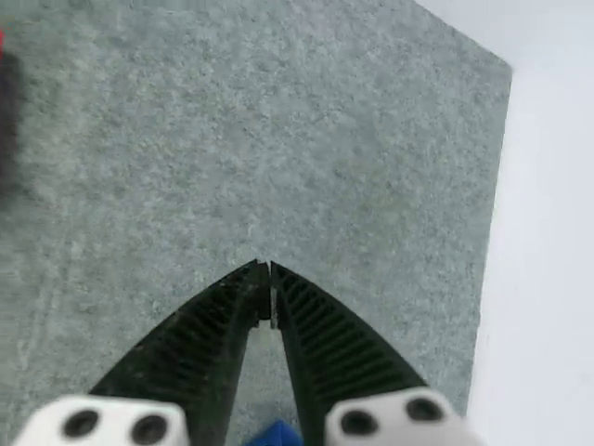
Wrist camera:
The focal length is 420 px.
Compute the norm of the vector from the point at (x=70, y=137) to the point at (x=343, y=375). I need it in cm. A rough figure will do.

27cm

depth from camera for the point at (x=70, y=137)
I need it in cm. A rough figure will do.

28cm

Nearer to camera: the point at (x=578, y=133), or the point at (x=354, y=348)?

the point at (x=354, y=348)

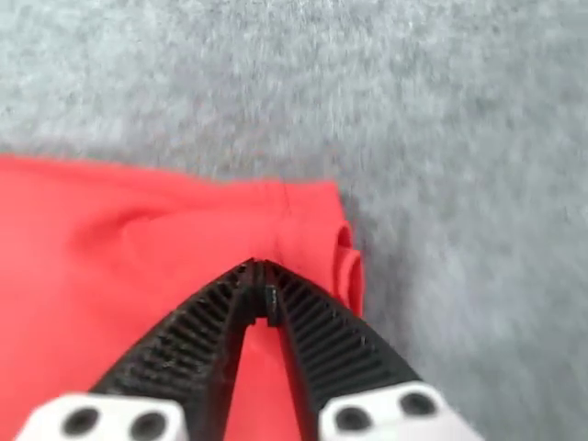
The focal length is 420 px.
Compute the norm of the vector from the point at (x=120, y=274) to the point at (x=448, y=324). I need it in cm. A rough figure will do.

13cm

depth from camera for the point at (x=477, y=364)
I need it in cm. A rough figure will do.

17cm

